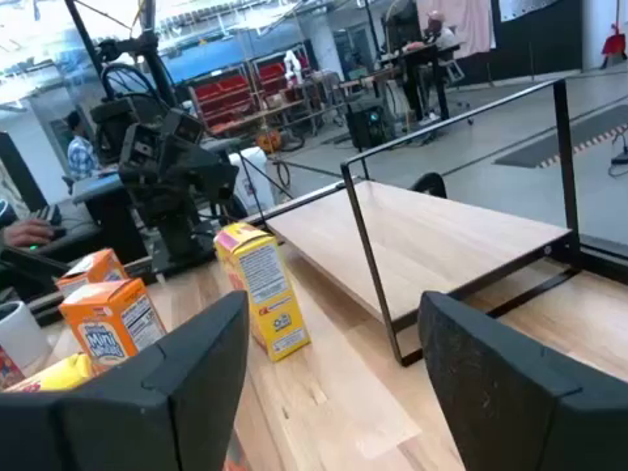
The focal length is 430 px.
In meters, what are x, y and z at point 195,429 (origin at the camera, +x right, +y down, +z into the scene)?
(-0.019, 0.031, 0.067)

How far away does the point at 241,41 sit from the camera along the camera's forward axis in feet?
15.051

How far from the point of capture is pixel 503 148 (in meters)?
3.556

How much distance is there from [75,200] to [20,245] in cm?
16.1

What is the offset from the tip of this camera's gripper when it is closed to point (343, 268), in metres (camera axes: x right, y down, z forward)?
(0.025, 0.016, 0.349)

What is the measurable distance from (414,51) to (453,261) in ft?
15.030

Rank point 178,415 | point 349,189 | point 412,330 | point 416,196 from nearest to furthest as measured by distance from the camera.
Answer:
1. point 178,415
2. point 349,189
3. point 412,330
4. point 416,196

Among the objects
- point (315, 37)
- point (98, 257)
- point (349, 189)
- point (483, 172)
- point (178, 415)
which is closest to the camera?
point (178, 415)

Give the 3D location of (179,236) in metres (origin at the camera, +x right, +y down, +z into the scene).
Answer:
(-0.234, 0.001, 0.731)

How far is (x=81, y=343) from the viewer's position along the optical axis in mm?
394

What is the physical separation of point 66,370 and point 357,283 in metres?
0.258

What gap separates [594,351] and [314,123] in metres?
4.898

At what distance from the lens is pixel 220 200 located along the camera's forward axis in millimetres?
610

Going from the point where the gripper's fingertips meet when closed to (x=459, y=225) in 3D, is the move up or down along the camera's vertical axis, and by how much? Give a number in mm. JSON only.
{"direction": "up", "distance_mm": 30}

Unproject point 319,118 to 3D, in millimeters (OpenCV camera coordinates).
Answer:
(63, -1377, 5023)

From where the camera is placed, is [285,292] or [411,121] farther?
[411,121]

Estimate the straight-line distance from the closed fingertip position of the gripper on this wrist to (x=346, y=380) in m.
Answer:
0.273

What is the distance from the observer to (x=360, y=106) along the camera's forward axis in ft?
16.340

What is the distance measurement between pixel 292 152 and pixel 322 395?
4.811m

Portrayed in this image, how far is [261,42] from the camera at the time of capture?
464.9cm

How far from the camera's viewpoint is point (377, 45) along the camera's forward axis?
458.5 centimetres

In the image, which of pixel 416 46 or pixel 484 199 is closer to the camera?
pixel 484 199

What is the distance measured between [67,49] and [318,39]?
103.27 inches

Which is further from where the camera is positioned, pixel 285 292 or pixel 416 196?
pixel 416 196

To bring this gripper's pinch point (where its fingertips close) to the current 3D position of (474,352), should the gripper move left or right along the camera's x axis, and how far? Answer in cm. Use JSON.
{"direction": "right", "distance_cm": 2.3}

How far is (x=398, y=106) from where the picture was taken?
5.050 metres

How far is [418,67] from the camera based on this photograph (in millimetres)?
4643
